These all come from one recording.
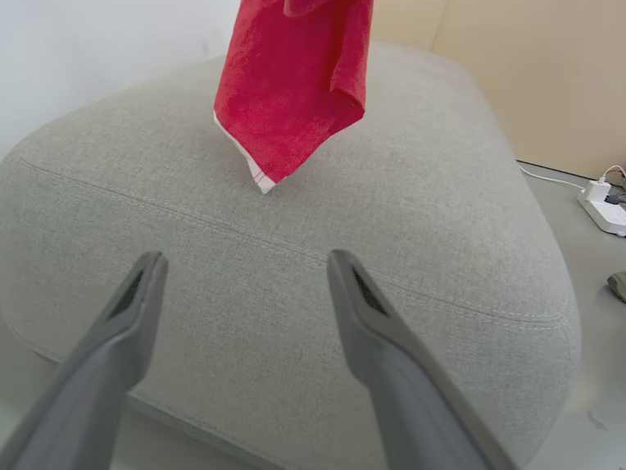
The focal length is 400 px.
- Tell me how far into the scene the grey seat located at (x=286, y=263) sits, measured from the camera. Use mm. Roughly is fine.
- around 304 millimeters
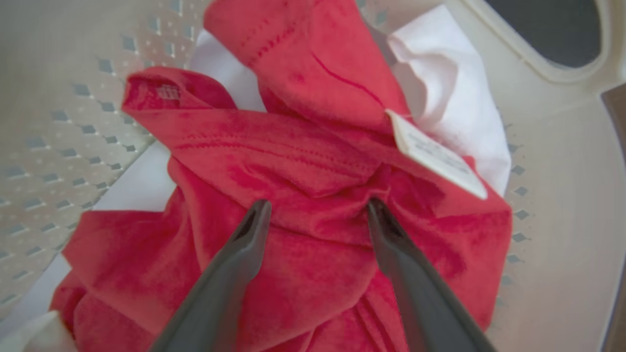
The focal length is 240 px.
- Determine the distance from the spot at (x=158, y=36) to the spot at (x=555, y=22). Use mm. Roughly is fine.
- around 297 millimeters
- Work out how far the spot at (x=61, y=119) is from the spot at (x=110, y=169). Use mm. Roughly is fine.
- around 44 millimeters
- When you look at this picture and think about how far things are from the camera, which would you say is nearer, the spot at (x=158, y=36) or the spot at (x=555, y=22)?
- the spot at (x=158, y=36)
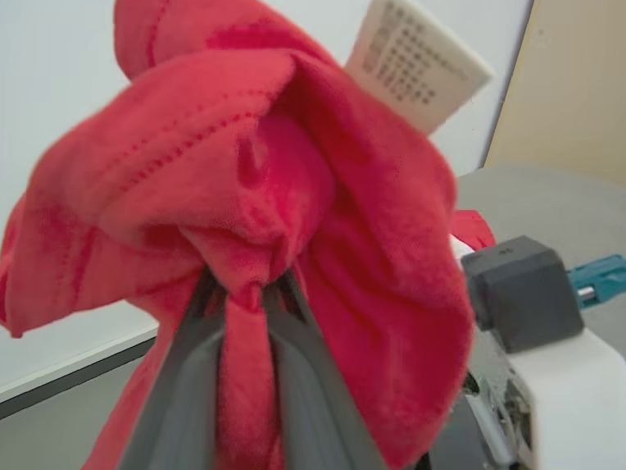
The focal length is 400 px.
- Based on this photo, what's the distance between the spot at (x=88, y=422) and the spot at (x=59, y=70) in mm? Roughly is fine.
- around 625 millimeters
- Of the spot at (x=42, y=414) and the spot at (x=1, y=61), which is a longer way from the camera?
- the spot at (x=42, y=414)
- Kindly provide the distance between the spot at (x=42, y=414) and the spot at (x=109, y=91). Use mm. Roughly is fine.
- around 614 millimeters
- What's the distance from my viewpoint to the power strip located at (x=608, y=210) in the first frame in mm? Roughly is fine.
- around 1280 millimeters
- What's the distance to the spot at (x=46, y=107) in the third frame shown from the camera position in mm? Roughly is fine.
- around 525 millimeters
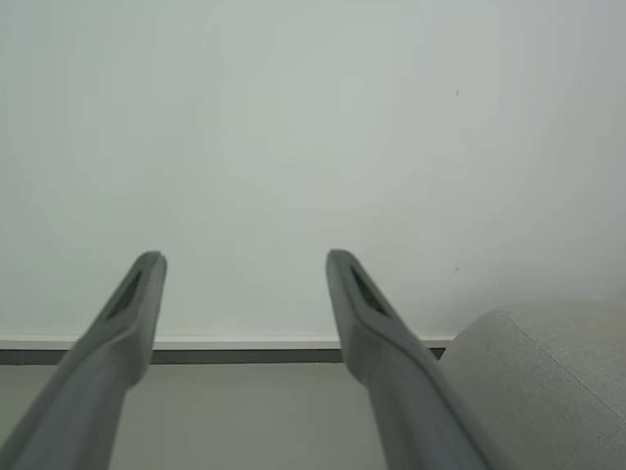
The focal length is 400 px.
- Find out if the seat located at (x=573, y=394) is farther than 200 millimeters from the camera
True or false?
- true
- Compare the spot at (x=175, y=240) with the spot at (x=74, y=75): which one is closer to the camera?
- the spot at (x=74, y=75)
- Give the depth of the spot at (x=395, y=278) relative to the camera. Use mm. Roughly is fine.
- around 864 millimeters
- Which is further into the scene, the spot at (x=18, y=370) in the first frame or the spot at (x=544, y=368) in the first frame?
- the spot at (x=18, y=370) in the first frame
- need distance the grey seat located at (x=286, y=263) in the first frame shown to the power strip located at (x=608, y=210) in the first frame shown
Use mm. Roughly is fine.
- around 1303 millimeters
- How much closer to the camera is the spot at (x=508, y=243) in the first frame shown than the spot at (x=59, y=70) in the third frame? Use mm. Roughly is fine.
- 173 millimeters
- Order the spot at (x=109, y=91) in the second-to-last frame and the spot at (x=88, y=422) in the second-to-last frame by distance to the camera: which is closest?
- the spot at (x=109, y=91) in the second-to-last frame
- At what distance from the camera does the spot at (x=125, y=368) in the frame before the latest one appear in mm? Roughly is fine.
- around 787 millimeters
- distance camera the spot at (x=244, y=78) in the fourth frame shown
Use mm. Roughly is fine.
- around 583 millimeters
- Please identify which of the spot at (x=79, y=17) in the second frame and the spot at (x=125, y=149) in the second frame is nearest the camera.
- the spot at (x=79, y=17) in the second frame
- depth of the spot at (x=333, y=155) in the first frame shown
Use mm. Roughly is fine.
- around 383 millimeters
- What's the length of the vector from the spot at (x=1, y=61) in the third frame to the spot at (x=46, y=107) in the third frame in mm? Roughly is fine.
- around 82 millimeters
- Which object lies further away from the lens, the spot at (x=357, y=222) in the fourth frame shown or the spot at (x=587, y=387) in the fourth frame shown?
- the spot at (x=357, y=222) in the fourth frame shown
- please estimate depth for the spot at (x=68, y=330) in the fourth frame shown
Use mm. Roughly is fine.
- around 669 millimeters
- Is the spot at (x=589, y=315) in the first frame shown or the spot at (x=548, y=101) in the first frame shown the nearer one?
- the spot at (x=589, y=315) in the first frame shown
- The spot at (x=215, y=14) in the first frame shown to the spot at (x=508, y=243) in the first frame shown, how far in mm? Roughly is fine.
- around 1049 millimeters
